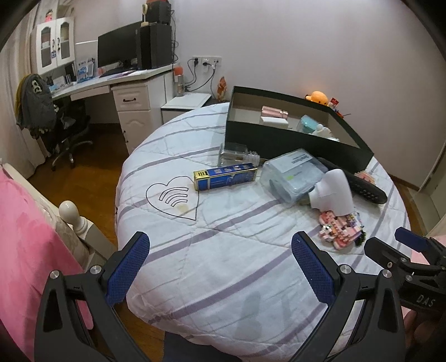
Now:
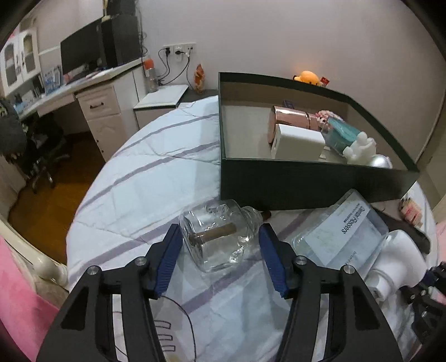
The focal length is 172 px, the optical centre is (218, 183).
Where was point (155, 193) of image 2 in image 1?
[189, 141]
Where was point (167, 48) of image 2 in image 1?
[196, 58]
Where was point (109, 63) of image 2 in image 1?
[144, 64]
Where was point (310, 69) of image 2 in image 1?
[322, 90]
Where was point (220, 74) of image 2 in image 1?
[234, 87]
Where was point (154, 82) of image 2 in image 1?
[181, 87]
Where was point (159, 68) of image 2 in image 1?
[186, 76]
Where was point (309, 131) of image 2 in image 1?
[280, 119]
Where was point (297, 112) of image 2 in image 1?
[277, 110]
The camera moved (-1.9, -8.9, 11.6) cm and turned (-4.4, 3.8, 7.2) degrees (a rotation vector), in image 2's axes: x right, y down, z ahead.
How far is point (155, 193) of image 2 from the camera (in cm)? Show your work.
Same point in image 1: (189, 141)
Lens distortion: small
With the camera's turn undone = (189, 141) rotated by (4.4, -3.8, -7.2) degrees = (170, 131)
Disparity in y = 131 - 193 = -62 px
Pixels from centre = 131 - 183 = -52 px
Depth = (focal length * move down - pixels from centre * move ahead) / disparity = (172 * (-8.9) - (-52) * 11.6) / (-62) = (-1530.8 - (-603.2)) / (-62) = -927.6 / (-62) = 15.0 cm
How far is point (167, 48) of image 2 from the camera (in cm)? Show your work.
Same point in image 1: (196, 58)
Lens distortion: too large to triangulate
Depth ~ 92.9 cm
